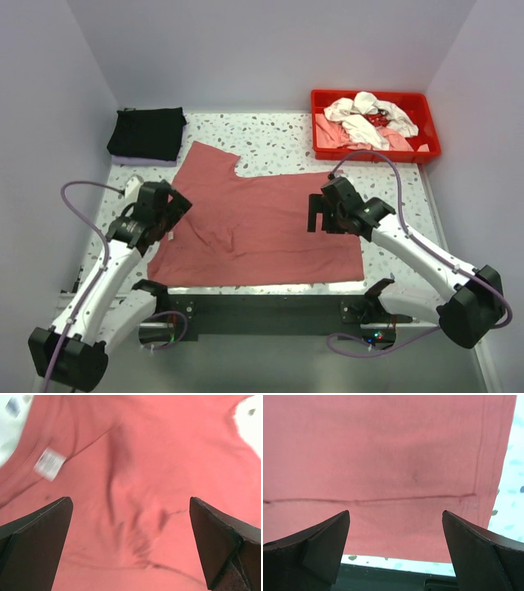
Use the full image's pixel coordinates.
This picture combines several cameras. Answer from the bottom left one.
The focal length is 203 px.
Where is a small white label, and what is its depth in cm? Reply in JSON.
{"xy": [50, 464], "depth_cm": 23.5}
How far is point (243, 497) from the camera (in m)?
0.406
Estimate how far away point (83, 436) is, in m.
0.248
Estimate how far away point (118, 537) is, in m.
0.296
